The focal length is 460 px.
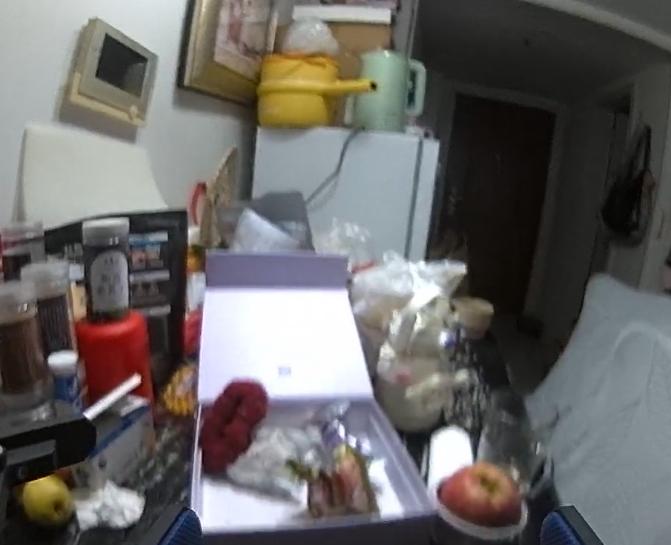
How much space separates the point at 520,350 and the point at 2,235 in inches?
128.80

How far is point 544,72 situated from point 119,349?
130.59 inches

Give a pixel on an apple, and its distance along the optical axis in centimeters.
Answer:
[481,488], 36.0 centimeters

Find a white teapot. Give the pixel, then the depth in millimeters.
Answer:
(419, 378), 561 millimeters

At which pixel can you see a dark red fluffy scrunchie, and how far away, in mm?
[232, 421], 479 mm

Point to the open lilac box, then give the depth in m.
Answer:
(306,540), 0.337 m

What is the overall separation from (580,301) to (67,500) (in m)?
3.377

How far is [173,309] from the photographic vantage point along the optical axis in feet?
2.072

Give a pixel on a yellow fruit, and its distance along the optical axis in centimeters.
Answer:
(47, 500), 33.9 centimeters

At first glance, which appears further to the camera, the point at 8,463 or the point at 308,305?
the point at 308,305

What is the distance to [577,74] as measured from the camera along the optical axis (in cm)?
261.2

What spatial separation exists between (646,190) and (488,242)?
205.3cm

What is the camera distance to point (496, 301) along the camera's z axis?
4031 mm

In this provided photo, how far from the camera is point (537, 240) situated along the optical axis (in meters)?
3.857

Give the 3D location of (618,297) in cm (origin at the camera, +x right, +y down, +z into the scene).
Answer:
(67.2, 2.8, 94.5)

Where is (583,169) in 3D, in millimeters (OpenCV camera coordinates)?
(1913, -919, 3197)

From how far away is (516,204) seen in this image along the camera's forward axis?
3842 mm

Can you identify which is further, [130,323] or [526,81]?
[526,81]

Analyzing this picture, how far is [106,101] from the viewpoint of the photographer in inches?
27.06

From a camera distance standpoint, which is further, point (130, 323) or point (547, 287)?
point (547, 287)

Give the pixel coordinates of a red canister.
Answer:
(113,347)

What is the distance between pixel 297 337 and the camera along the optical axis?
0.635 meters

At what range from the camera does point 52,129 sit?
59.9 centimetres
